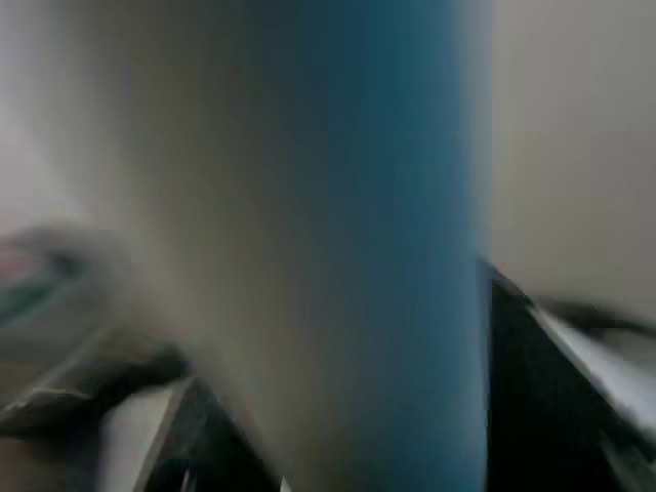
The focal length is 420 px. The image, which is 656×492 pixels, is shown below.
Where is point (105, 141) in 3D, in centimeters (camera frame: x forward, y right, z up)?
(9.3, -5.1, 2.4)

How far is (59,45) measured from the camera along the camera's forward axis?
0.371 ft

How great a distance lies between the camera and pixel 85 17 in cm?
8.5

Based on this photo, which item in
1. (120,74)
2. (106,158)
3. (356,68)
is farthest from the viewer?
(106,158)

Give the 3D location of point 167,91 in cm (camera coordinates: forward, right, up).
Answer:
(5.6, -2.2, 2.1)

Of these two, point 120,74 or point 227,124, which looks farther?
point 120,74

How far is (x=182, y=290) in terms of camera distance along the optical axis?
62 mm

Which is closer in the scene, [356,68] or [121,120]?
[356,68]

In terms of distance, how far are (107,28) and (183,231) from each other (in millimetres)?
41

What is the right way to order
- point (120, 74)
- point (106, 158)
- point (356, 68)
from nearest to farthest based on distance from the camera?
1. point (356, 68)
2. point (120, 74)
3. point (106, 158)

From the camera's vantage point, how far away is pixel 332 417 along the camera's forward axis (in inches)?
2.50

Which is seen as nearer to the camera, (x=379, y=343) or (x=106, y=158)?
(x=379, y=343)

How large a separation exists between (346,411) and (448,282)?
25 millimetres

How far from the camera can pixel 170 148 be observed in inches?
2.18

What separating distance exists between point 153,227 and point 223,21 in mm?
42

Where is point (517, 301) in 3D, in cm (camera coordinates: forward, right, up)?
(6.7, 3.0, -0.9)

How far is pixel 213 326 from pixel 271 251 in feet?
0.056

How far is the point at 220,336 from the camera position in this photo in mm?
61

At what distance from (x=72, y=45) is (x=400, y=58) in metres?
0.090

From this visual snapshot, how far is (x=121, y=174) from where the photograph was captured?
9.0cm

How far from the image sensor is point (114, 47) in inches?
2.73

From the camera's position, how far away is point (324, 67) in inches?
1.75
